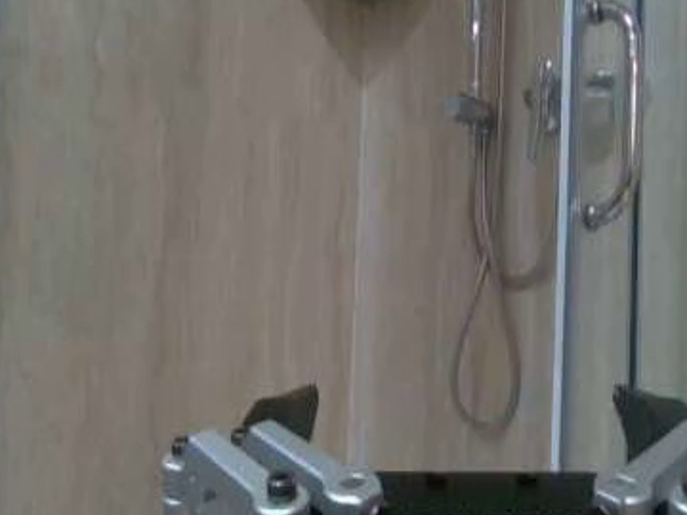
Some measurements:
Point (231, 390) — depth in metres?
1.28 meters
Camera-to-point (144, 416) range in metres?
1.18 meters
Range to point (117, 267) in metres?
1.14 meters
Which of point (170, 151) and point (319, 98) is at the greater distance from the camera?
point (319, 98)
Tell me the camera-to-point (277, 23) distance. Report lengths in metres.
1.30 meters
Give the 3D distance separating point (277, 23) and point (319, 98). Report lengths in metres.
0.15 meters
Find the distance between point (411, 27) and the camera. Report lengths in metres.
1.33 meters
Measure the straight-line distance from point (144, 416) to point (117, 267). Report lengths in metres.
0.20 meters
